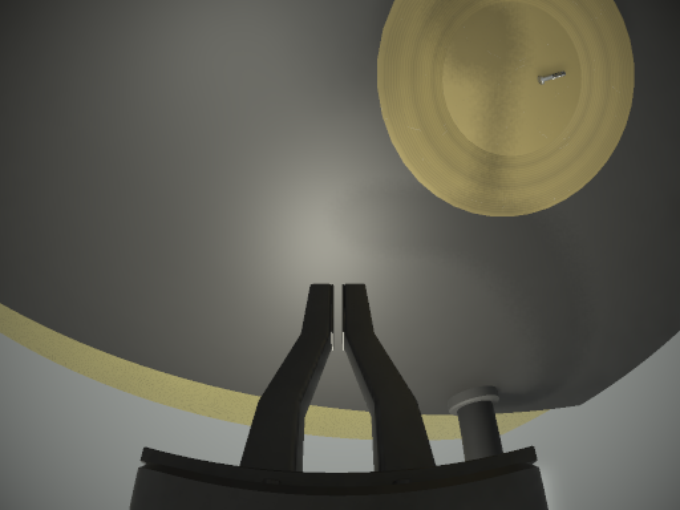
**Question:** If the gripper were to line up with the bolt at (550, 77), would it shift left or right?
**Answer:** Right.

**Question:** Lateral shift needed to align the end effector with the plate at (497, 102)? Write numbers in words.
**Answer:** Right nine centimetres.

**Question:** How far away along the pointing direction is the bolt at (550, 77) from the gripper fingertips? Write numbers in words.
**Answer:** Seven centimetres.

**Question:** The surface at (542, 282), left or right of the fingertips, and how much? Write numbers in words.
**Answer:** Right twenty centimetres.

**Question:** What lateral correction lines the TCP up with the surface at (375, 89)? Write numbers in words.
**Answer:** Right two centimetres.

